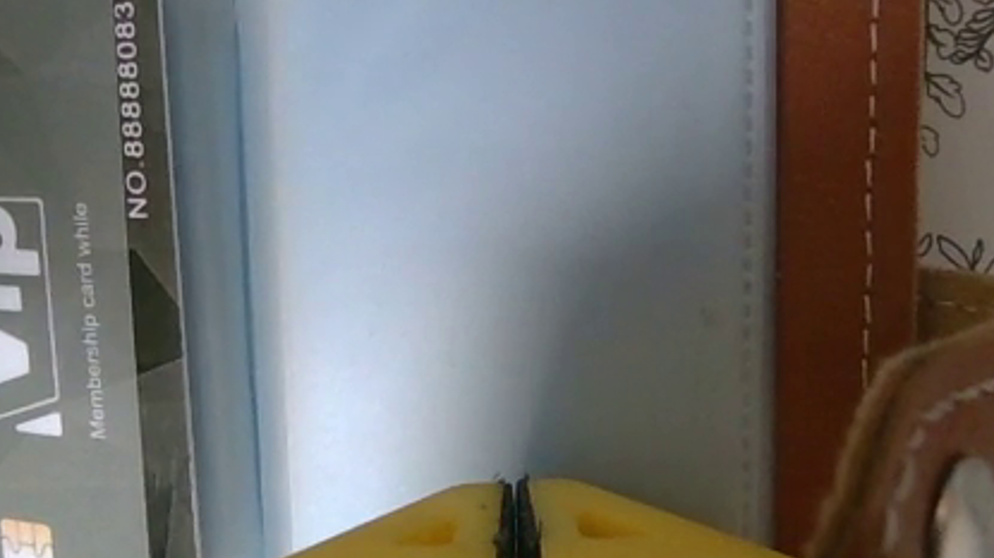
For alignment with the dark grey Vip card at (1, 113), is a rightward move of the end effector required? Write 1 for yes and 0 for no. 0
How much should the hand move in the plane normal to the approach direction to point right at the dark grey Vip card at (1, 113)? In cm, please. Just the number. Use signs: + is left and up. 6.3, 3.0
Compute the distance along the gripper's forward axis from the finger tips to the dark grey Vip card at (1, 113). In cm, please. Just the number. 3.7
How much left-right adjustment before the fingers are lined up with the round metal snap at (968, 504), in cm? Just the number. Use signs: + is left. -2.7
